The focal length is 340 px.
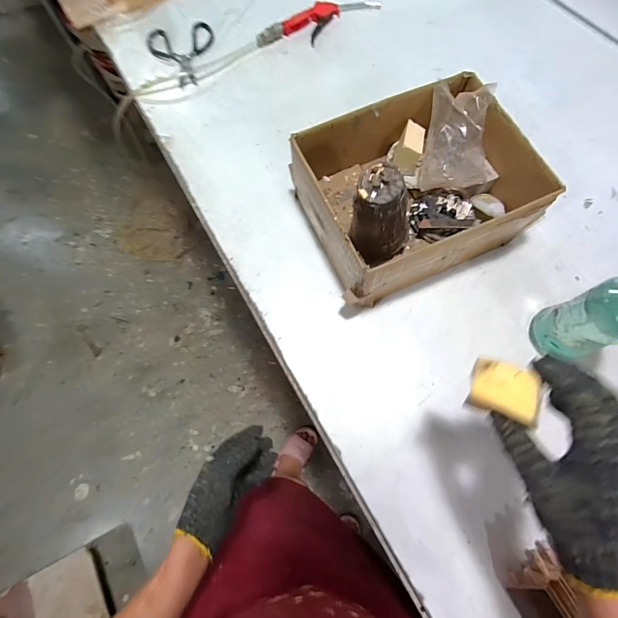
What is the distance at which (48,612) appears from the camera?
1044 millimetres

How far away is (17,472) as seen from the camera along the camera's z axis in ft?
4.08

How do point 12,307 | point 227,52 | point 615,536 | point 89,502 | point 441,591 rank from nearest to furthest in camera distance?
point 615,536
point 441,591
point 227,52
point 89,502
point 12,307

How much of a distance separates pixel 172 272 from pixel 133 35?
88.8 cm

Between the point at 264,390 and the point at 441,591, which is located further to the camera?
the point at 264,390

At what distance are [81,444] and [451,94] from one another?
158.1 centimetres

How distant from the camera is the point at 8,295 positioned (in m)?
1.45

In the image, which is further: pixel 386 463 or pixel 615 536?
pixel 386 463

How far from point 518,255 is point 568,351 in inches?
7.08

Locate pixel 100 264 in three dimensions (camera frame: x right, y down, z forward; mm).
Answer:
(-939, -202, 1521)

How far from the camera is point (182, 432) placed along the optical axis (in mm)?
1301

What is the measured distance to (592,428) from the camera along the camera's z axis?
251 mm

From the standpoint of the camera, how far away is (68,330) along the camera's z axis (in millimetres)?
1417

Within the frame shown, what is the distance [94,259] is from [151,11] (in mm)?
1064

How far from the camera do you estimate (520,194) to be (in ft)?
1.73

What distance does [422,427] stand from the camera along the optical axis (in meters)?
0.48

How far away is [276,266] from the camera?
575 mm

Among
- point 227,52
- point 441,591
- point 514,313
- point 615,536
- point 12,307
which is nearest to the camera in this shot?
point 615,536

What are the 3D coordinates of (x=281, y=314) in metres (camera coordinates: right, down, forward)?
(-0.044, 0.009, 0.547)

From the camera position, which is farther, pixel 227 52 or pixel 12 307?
pixel 12 307

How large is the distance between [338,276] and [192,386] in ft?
3.35

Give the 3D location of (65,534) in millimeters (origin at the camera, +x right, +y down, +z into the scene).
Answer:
(-848, 788, 1178)

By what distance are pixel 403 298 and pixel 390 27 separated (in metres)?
0.67
